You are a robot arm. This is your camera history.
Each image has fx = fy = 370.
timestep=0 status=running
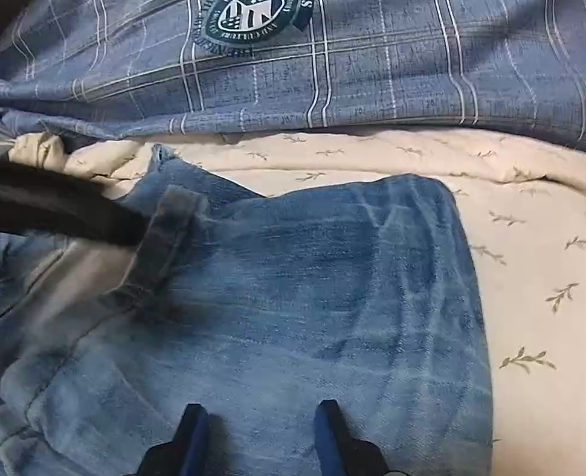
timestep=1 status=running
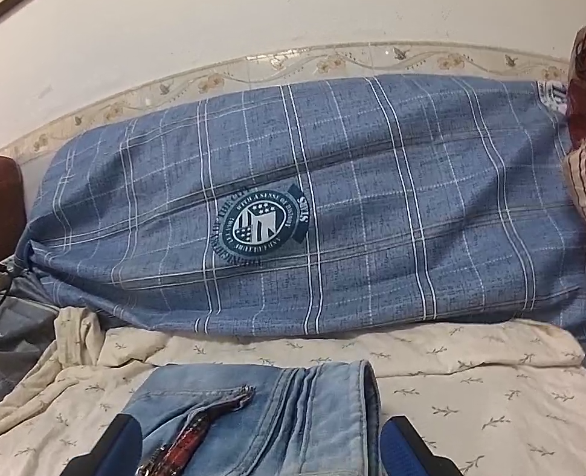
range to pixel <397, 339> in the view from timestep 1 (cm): 45
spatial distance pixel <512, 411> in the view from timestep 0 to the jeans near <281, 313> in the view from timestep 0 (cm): 10
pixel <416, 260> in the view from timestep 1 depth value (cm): 52
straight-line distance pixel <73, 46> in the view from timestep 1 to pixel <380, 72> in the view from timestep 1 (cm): 92
